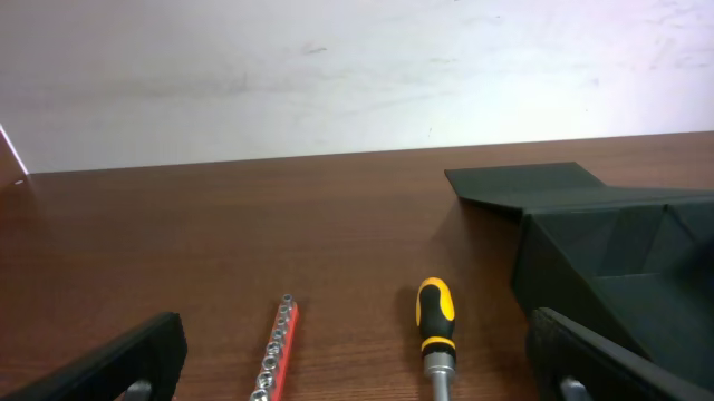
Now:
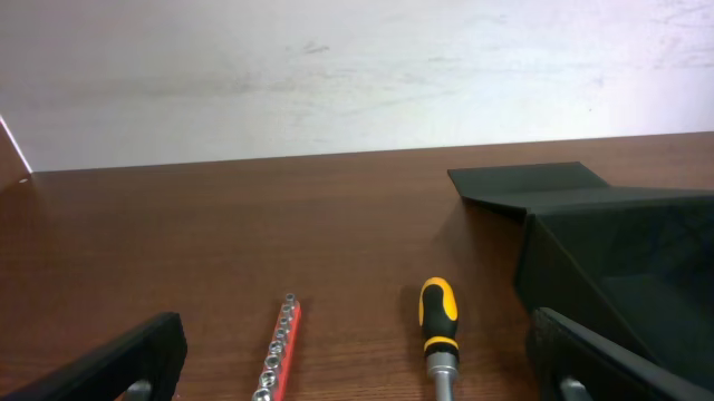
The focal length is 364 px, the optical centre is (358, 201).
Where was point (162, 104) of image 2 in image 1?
[159, 105]
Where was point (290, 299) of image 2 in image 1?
[287, 299]
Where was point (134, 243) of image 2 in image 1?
[131, 244]
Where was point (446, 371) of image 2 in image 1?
[444, 371]
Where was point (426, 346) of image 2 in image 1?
[423, 347]
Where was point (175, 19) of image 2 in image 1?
[172, 20]
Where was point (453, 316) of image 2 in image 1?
[450, 317]
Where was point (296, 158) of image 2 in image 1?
[293, 159]
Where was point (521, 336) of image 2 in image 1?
[518, 336]
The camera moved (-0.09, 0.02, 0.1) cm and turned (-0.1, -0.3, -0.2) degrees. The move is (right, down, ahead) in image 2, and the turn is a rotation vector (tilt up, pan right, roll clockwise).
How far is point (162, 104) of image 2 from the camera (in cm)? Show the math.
Match in image 1: (159, 105)
Lens distortion: small
With the camera's turn undone = (159, 105) rotated by (0.1, 0.3, 0.2) degrees = (162, 104)
Disparity in x = 162 - 162 = 0 px, too small to triangulate
Depth ≈ 56.2 cm
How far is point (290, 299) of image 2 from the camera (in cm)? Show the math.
Match in image 1: (287, 299)
Lens distortion: small
With the camera's turn undone = (287, 299) rotated by (0.1, 0.3, 0.2) degrees = (289, 298)
Disparity in x = 289 - 290 = -1 px, too small to triangulate
Depth ≈ 31.4 cm
